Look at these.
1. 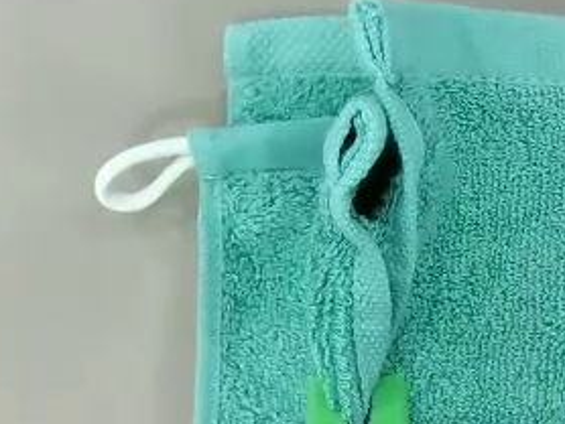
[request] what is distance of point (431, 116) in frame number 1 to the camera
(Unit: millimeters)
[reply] About 183 mm.
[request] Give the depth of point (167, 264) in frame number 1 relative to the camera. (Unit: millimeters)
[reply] 238 mm.
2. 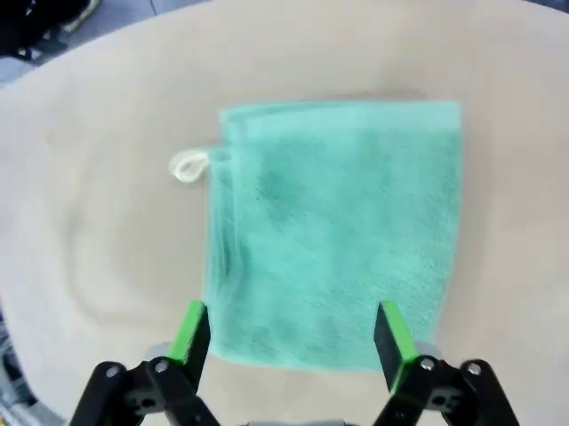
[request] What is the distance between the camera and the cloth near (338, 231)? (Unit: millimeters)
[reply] Looks like 212 mm.
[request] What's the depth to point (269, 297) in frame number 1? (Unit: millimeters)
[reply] 204 mm or so.
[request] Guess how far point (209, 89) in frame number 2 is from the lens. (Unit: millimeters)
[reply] About 237 mm from the camera.
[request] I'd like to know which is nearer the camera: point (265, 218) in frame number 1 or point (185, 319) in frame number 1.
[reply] It looks like point (265, 218) in frame number 1 is nearer.
